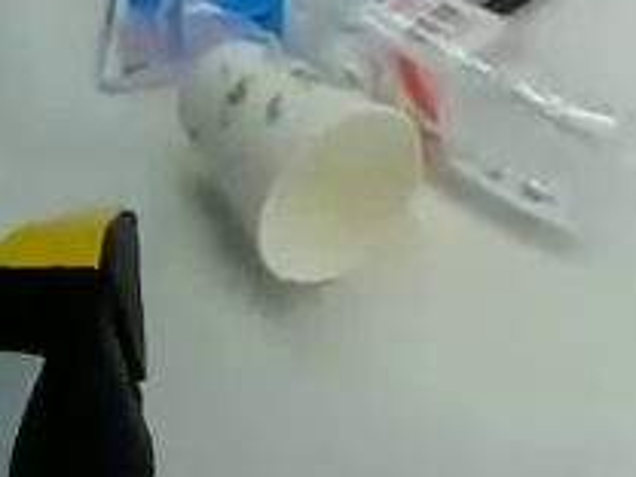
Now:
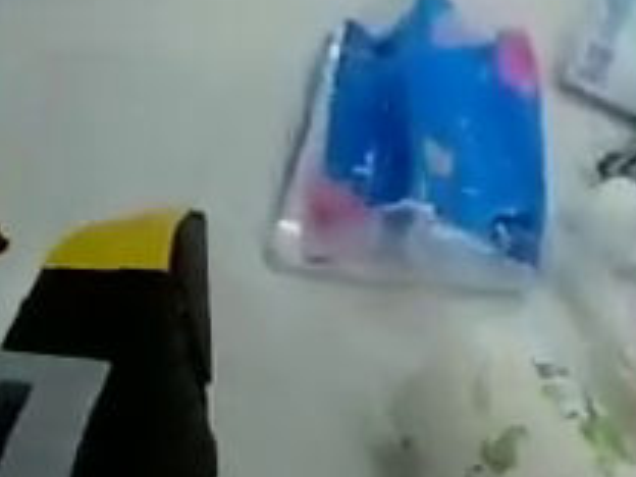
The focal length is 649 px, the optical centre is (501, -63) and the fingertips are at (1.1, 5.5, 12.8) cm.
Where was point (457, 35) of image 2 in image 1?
out of view
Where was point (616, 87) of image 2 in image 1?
out of view
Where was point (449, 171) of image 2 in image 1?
out of view
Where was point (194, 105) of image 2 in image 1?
[31, 16]
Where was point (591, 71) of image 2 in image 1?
out of view
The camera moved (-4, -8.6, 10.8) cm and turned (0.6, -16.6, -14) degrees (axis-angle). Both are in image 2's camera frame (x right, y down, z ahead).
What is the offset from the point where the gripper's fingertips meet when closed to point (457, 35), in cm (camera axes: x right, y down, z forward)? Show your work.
Same point in image 1: out of view, so can't triangulate
Depth by eye ≈ 30.1 cm
Right of the camera = (x − centre x) × depth ÷ focal length = (457 − 501) × 30.1 ÷ 649 = -2.0 cm
Down from the camera = (y − centre y) × depth ÷ focal length = (35 − (-63)) × 30.1 ÷ 649 = 4.5 cm
Offset = (right, down, depth) − fingertips = (-2.0, 4.5, 30.1) − (1.1, 5.5, 12.8) = (-3.1, -1.0, 17.3) cm
Between the fingers? no
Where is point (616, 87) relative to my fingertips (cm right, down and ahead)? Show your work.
Same point in image 1: out of view, so can't triangulate
Depth by eye ≈ 30.7 cm
Right of the camera ≈ 5.6 cm
Down from the camera ≈ 7.3 cm
Offset = (right, down, depth) − fingertips = (5.6, 7.3, 30.7) − (1.1, 5.5, 12.8) = (4.5, 1.8, 17.9) cm
Between the fingers? no
